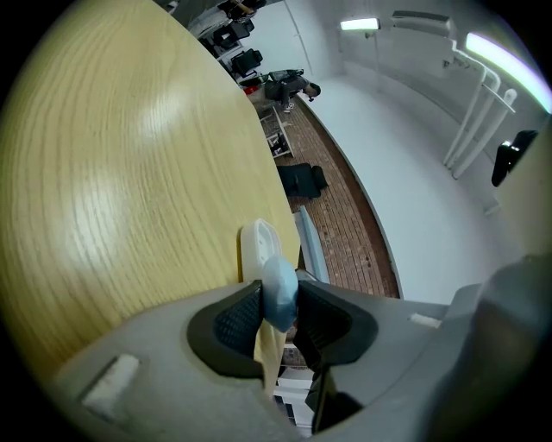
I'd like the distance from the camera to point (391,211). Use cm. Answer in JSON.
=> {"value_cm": 109.0}
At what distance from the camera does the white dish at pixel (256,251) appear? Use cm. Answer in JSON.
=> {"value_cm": 11.9}
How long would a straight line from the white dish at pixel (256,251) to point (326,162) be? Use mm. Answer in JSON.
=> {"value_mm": 1946}
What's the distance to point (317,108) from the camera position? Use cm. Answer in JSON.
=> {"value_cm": 207.7}
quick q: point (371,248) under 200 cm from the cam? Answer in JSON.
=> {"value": true}
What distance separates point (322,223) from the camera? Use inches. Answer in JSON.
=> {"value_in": 57.8}
